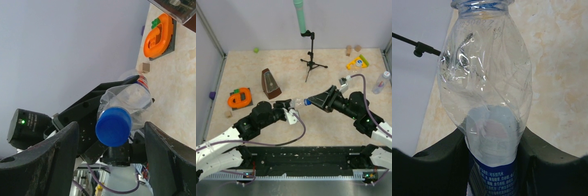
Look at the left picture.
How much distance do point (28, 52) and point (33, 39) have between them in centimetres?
5.1

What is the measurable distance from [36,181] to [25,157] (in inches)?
0.49

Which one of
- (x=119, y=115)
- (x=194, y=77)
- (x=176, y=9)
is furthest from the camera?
(x=194, y=77)

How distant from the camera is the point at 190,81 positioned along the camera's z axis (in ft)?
1.379

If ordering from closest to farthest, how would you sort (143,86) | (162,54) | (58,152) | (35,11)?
(58,152)
(143,86)
(162,54)
(35,11)

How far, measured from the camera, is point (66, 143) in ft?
0.352

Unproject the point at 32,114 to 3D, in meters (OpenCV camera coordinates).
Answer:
(-0.104, 0.026, 0.298)

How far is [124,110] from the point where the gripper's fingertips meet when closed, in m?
0.019

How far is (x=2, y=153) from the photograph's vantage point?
0.779 metres

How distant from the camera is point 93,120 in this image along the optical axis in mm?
260

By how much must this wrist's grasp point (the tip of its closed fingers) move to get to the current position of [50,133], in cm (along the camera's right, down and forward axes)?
(-8.8, 3.6, 14.6)

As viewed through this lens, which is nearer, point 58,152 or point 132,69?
point 58,152

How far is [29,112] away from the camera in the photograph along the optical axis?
30.1cm

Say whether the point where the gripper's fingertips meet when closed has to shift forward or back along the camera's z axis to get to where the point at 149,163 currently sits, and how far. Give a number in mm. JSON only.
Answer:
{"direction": "back", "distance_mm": 27}

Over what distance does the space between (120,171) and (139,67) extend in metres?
0.443

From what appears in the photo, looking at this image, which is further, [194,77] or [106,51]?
[106,51]

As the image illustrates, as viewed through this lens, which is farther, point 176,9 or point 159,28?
point 159,28

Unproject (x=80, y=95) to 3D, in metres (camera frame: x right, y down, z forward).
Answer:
(-0.075, -0.011, 0.784)

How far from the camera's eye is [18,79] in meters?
0.720

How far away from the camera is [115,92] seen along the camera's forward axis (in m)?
0.214

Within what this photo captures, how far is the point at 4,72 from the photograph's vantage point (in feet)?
2.312

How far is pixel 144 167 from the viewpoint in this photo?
56.6 cm

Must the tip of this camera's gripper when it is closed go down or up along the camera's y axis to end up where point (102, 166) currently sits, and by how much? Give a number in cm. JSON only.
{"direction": "down", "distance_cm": 31.4}

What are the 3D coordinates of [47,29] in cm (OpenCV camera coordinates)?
(-18.9, -26.1, 69.7)

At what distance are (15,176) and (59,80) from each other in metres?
0.717

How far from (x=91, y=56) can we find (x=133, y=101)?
575 millimetres

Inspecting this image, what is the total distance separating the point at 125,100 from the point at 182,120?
0.953ft
